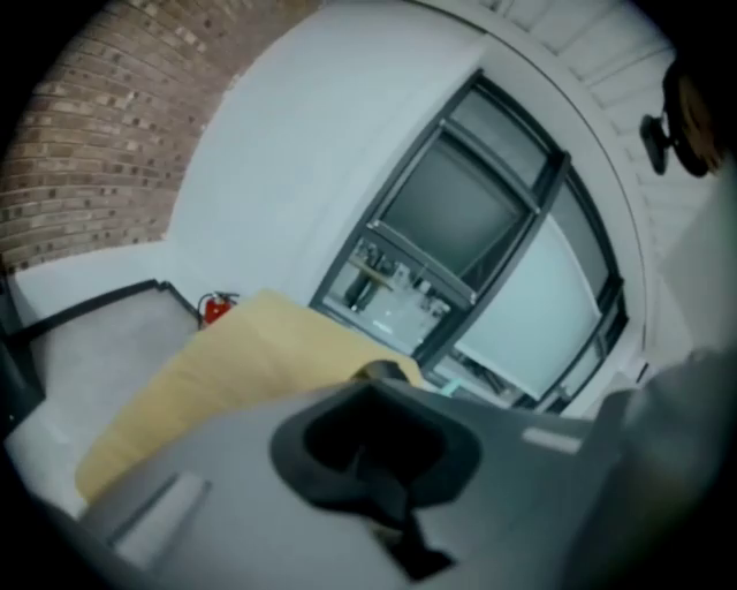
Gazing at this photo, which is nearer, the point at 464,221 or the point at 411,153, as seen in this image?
the point at 411,153

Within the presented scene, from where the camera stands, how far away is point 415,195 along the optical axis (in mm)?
1073

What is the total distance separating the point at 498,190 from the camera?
3.033 ft

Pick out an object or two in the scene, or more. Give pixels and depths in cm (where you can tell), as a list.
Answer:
- table (219, 370)
- dark-framed window (461, 229)
- fire extinguisher (214, 308): 62.3 cm

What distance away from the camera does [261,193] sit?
2.007ft

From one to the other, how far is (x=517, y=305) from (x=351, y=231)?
1285 mm

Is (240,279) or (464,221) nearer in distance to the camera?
(240,279)

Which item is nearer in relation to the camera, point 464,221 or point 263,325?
point 263,325

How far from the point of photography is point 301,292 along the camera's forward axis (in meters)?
0.78

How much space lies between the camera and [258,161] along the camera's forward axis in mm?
563

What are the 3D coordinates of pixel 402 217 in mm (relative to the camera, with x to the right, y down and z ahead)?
(226, -537, 1133)

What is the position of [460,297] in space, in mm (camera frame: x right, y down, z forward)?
(577, 20, 1040)

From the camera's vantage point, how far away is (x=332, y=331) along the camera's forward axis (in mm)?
536

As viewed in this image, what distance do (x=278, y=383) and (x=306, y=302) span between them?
0.78 meters

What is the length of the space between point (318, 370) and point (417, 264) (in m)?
0.82

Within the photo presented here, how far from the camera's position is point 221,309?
64.5 centimetres

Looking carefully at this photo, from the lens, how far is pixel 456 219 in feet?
3.58

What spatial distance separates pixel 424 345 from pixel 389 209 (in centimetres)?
103.5
